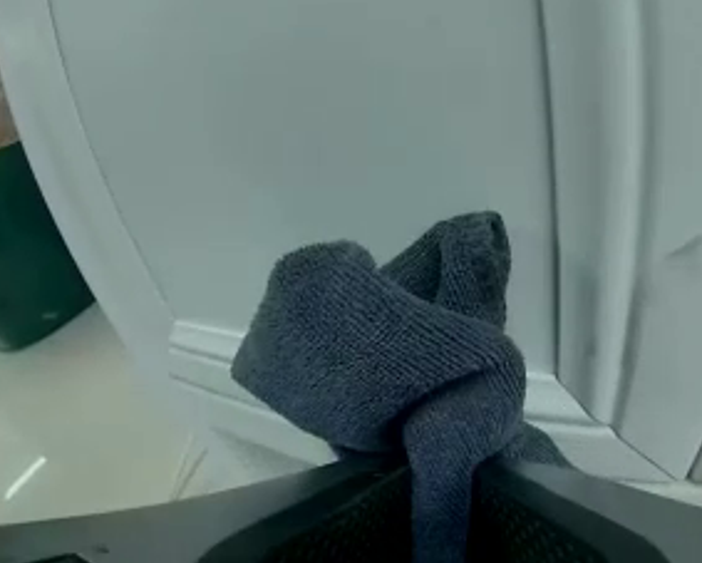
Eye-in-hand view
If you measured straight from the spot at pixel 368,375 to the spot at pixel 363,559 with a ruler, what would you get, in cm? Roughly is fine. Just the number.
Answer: 4
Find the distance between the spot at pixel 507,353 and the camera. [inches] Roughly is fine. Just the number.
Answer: 4
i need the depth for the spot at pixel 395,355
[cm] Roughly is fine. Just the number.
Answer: 9
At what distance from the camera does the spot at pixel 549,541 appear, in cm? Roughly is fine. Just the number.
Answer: 6
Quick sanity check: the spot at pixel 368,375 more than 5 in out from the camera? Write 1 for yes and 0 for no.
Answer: 0
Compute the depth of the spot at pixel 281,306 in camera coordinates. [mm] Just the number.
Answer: 92
